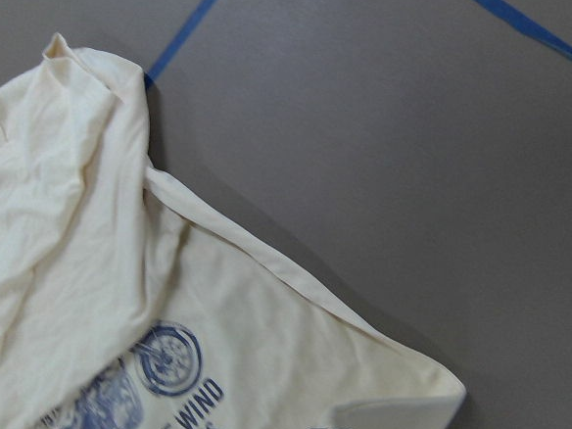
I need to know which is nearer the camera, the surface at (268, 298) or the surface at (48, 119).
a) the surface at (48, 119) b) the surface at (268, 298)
b) the surface at (268, 298)
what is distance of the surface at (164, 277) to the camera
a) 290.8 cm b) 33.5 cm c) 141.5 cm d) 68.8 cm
b) 33.5 cm
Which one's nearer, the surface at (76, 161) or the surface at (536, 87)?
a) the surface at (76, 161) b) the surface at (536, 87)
b) the surface at (536, 87)
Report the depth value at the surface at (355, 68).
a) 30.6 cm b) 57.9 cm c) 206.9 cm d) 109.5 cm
a) 30.6 cm
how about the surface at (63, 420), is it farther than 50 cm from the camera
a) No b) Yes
a) No
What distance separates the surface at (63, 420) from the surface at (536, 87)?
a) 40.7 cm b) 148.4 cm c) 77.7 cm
a) 40.7 cm
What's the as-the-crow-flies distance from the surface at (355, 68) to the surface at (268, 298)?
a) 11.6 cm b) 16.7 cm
b) 16.7 cm
